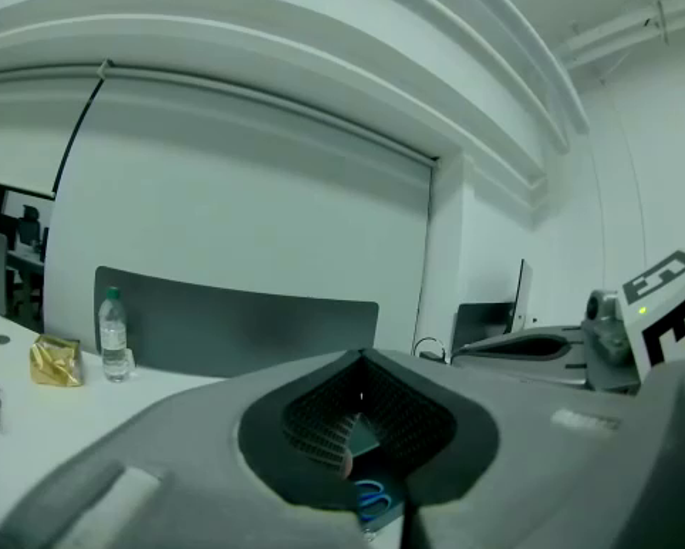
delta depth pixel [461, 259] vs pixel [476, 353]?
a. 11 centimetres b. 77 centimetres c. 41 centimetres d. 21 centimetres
b
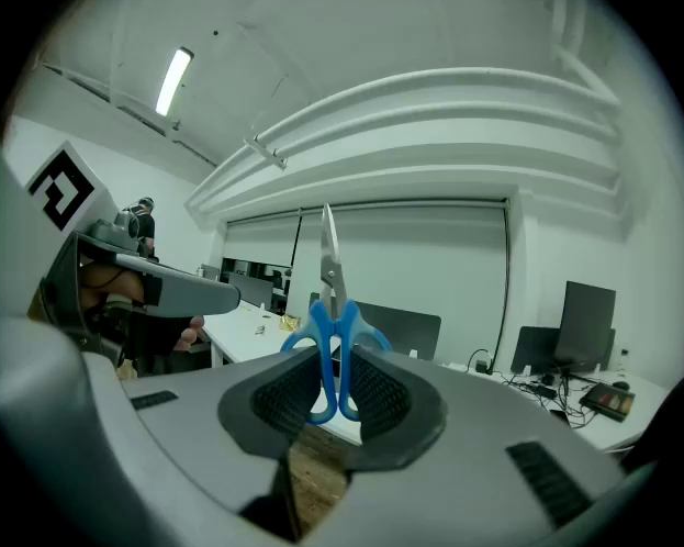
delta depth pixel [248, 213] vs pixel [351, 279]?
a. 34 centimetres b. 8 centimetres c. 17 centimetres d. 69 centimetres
d
